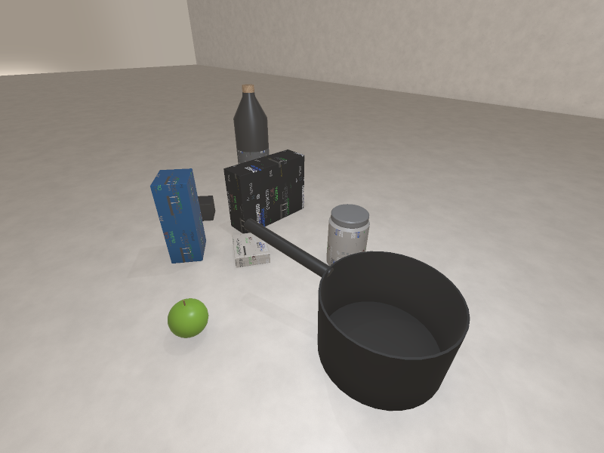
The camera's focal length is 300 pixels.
Q: distance between the jar at x=346, y=232 and point x=526, y=162?
104.6 cm.

What's the range from the camera to the box at x=265, y=189?
72.9 cm.

What's the spatial distance between the pot at x=383, y=322 and the box at x=265, y=189?
39.9 cm.

